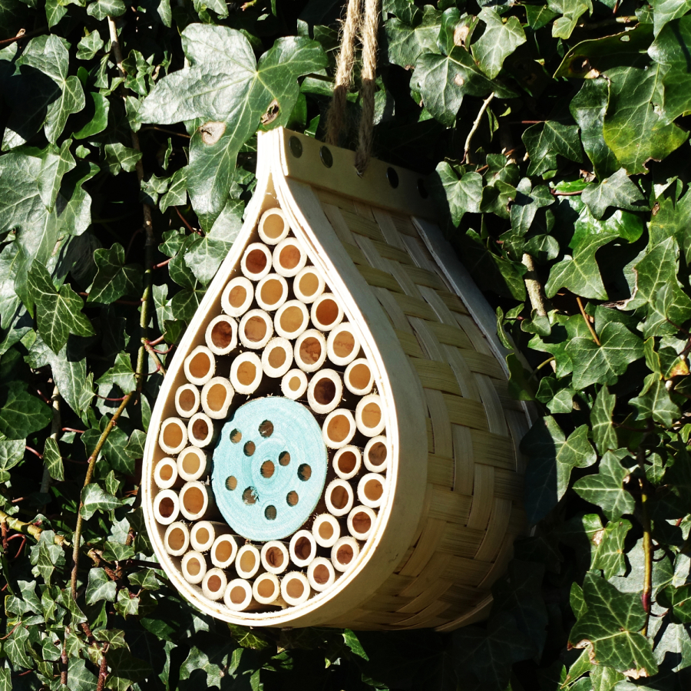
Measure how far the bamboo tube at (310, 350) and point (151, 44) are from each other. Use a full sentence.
In the real scene, the bamboo tube at (310, 350) and point (151, 44) are separated by 0.260 metres, point to point.
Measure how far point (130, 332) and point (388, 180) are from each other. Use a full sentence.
In the real scene, point (130, 332) and point (388, 180) are separated by 0.187 metres, point to point.
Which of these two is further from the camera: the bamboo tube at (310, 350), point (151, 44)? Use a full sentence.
Of the pair the bamboo tube at (310, 350) and point (151, 44), the one farther out is point (151, 44).
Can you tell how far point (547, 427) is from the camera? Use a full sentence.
From the lens, point (547, 427) is about 0.576 metres away.
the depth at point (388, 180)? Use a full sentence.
Point (388, 180) is at a depth of 0.646 metres.
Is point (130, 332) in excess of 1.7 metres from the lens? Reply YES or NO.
NO
